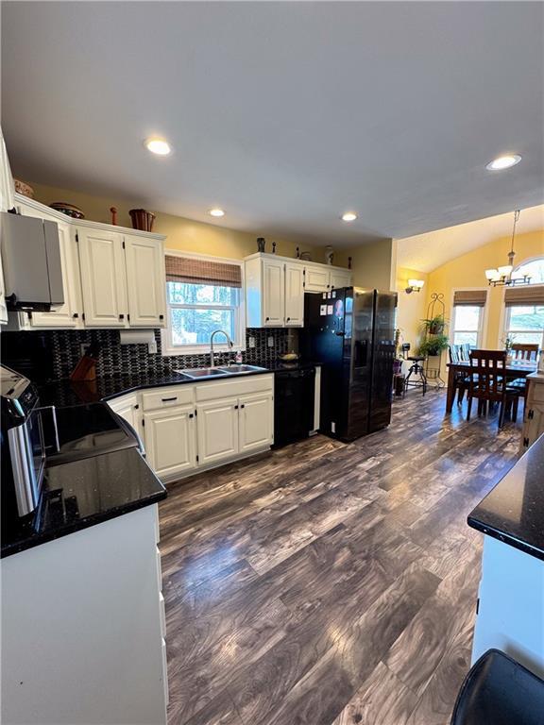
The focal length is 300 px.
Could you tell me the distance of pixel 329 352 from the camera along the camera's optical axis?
3590 millimetres

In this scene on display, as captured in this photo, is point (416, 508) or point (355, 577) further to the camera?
point (416, 508)

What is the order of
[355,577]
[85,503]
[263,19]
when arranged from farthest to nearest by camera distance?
[355,577]
[263,19]
[85,503]

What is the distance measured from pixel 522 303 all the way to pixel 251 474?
636 centimetres

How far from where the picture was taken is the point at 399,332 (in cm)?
616

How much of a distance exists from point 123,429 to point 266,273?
243cm

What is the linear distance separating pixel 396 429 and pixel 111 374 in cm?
343

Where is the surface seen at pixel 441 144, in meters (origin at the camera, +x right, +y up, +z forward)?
(1.06, 1.36, 1.86)

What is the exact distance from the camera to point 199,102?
4.93ft

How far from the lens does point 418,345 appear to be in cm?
695

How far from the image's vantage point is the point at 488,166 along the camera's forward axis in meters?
2.12

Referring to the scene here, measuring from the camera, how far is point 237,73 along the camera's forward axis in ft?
4.36

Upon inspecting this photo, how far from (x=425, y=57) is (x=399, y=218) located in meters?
2.04

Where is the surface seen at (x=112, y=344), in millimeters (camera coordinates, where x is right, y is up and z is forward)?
(-1461, 169, 2742)

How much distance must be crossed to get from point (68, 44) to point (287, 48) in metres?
0.88

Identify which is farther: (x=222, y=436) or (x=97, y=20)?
(x=222, y=436)

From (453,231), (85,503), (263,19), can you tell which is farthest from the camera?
(453,231)

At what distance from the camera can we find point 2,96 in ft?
4.75

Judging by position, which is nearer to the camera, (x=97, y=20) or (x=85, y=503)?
(x=85, y=503)

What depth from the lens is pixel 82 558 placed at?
786 mm

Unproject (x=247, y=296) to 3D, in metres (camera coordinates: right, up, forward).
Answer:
(-0.29, 0.78, 3.56)

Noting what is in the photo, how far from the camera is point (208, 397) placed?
105 inches

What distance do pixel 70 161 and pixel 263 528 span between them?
2.83m
